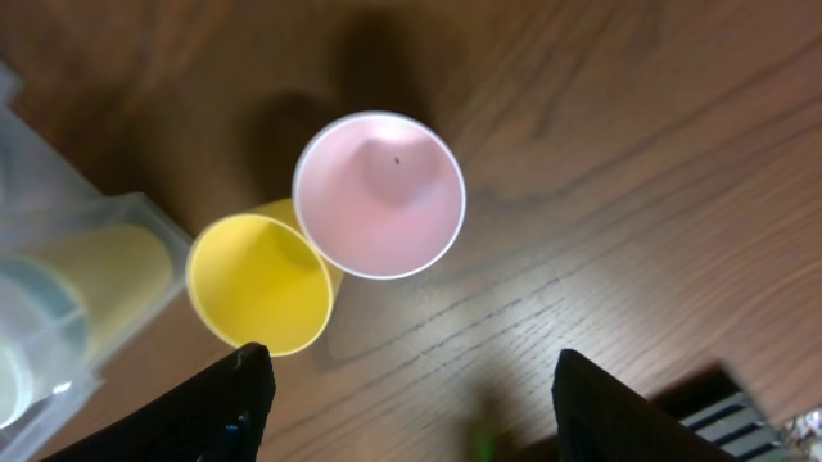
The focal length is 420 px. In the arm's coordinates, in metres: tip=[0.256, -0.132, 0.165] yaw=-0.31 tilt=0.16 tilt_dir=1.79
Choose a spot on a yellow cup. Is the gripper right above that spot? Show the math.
Yellow cup: at (263, 282)
Where the gripper would land: (428, 232)
Offset right in the image: about -0.101 m
Offset up in the image: about -0.044 m
Image right, in the arm's axes = (cos(yaw), sin(yaw)) = (cos(-0.31), sin(-0.31)) = (0.952, -0.305)
Image up, in the arm's axes = (-sin(yaw), cos(yaw)) = (0.305, 0.952)
Move = offset right * image right + offset up * image up = -0.101 * (0.952, -0.305) + (-0.044) * (0.305, 0.952) = (-0.110, -0.011) m
Goal = tip + move = (0.256, -0.132) + (-0.110, -0.011) = (0.146, -0.143) m
Length of the move = sqrt((-0.110)^2 + (-0.011)^2) = 0.111 m
Lined up (within 0.02 m)? 0.111 >= 0.02, so no
